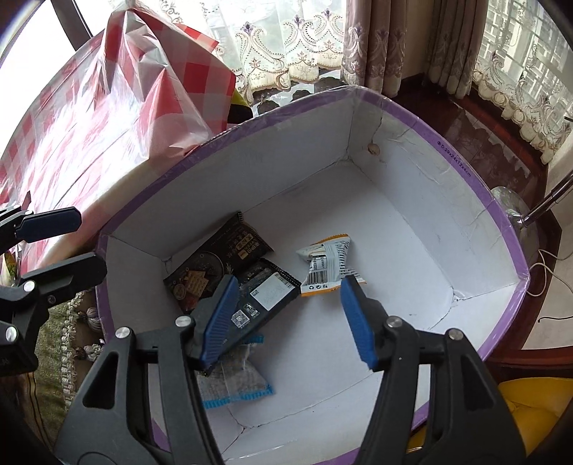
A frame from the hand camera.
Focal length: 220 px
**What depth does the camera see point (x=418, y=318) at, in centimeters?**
Point (x=418, y=318) sits about 19.0 cm away.

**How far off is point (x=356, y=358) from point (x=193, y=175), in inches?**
Somewhere around 9.4 in.

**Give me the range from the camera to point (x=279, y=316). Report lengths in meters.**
About 0.212 m.

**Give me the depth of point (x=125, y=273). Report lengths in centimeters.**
Roughly 17.4 cm from the viewpoint.

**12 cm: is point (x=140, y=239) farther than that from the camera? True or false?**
True.

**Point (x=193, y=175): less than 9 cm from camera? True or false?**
False.

